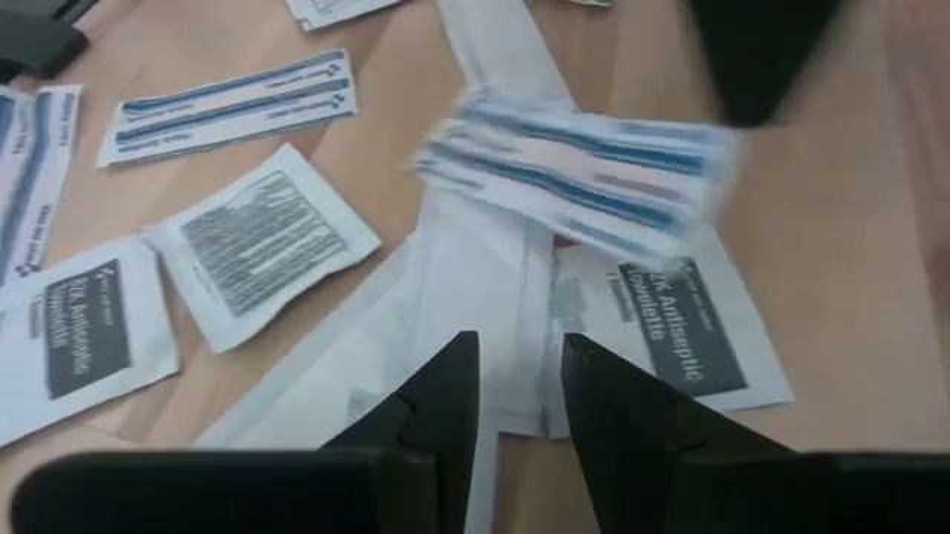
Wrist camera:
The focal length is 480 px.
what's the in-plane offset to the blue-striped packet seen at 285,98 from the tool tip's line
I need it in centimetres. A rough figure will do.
Slide 8 cm to the left and 5 cm up.
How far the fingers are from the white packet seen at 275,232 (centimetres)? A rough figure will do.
Roughly 8 cm.
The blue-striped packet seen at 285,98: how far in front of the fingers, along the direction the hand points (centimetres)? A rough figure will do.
About 9 cm along the axis.
